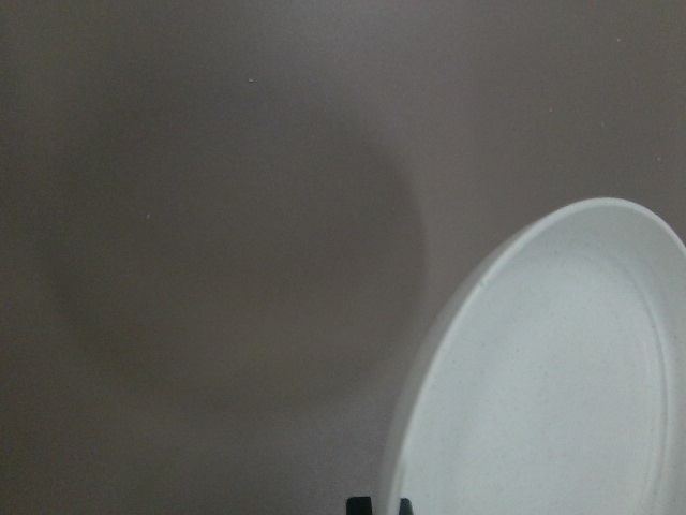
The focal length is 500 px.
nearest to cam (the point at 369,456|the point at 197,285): point at 197,285
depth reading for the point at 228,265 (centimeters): 30.4
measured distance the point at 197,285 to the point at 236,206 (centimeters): 5.3
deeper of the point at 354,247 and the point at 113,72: point at 354,247
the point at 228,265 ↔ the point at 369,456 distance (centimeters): 16.4
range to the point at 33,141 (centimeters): 26.2
